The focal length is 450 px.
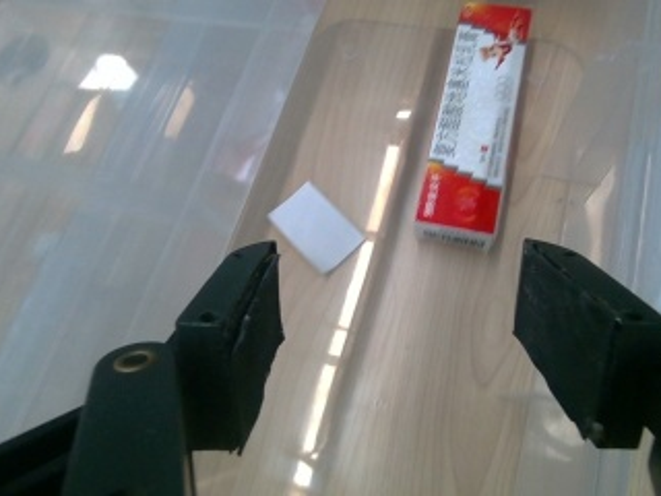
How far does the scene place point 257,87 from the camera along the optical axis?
0.999ft

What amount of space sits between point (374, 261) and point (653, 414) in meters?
0.183

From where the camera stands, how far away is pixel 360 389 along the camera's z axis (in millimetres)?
226

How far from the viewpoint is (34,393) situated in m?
0.263

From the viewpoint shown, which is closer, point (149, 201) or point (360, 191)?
point (360, 191)

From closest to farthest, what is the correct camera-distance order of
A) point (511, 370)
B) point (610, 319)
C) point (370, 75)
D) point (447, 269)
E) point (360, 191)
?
point (610, 319) < point (511, 370) < point (447, 269) < point (360, 191) < point (370, 75)

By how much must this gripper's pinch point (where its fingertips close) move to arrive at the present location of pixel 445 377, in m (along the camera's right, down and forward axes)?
(0.041, 0.057, 0.107)

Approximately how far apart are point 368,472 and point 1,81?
0.390 metres

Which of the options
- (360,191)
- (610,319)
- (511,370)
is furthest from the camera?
(360,191)

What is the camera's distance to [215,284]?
0.083 metres

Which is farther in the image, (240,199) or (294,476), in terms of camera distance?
(240,199)

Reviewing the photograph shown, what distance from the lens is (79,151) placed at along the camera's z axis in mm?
318

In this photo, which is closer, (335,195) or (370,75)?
(335,195)

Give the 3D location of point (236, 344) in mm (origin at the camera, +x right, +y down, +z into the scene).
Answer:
(-15, 16, 74)

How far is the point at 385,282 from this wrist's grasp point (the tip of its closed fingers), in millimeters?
130

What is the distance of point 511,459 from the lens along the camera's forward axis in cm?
20.2

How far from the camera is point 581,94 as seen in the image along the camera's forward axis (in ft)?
0.832

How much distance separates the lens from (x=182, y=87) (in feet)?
1.044

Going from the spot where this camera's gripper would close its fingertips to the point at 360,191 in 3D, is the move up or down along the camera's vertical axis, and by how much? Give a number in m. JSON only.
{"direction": "up", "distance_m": 0.041}

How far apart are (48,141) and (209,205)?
143mm

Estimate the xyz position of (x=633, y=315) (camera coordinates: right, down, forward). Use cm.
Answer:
(4.7, 1.0, 6.7)

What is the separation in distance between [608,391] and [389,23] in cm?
29.0

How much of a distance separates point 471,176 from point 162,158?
0.200m

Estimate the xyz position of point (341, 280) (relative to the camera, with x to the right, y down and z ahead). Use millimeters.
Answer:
(7, 18, 247)

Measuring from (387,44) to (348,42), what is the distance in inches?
1.06

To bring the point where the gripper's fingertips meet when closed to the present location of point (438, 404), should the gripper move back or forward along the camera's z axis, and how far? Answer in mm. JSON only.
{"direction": "forward", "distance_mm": 103}

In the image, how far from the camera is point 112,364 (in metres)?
0.067
